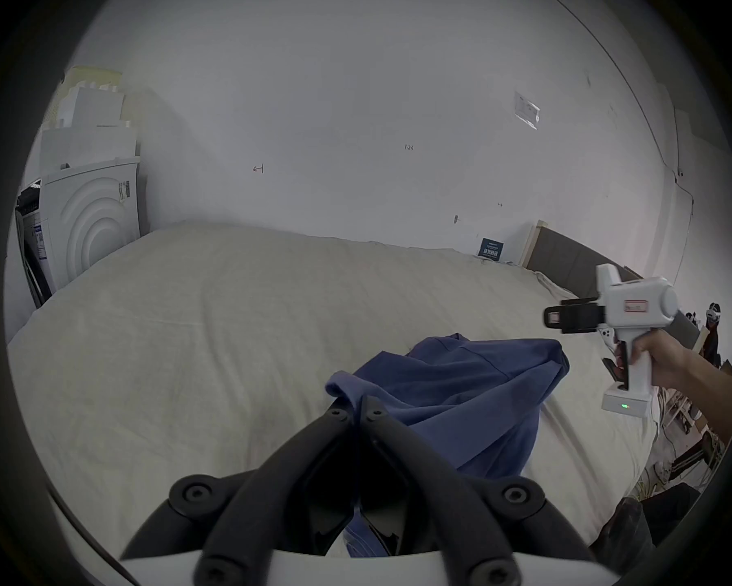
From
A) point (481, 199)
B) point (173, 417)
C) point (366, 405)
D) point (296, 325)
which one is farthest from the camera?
point (481, 199)

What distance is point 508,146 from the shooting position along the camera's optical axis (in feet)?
3.127

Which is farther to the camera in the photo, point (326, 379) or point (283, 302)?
point (283, 302)

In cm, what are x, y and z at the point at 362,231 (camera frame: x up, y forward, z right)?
(28.9, 106.3, -1.3)

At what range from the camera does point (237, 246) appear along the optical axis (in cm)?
65.4

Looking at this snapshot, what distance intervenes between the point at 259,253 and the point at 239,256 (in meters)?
0.063

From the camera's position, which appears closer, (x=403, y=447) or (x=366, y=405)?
(x=403, y=447)

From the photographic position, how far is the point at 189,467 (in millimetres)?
143

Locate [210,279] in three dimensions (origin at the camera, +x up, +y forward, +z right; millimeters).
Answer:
(31, 451, -355)

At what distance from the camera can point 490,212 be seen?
3.717ft

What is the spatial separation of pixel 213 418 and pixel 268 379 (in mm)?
92

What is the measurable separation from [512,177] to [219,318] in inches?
57.81

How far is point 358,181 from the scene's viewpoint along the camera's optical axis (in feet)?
3.110

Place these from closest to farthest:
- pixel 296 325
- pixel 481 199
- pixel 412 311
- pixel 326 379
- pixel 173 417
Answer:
pixel 173 417 < pixel 326 379 < pixel 296 325 < pixel 412 311 < pixel 481 199

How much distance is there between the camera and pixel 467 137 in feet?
2.992

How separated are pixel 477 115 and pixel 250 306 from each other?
1294 millimetres

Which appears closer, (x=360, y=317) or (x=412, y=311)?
(x=360, y=317)

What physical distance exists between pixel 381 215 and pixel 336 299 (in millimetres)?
680

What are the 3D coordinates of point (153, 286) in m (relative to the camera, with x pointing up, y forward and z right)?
(0.017, 0.370, -0.473)

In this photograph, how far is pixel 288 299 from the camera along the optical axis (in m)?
0.456

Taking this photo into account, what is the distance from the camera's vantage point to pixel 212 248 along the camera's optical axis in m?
0.609

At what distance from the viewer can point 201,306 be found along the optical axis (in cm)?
36.3

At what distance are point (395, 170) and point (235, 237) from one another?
28.96 inches
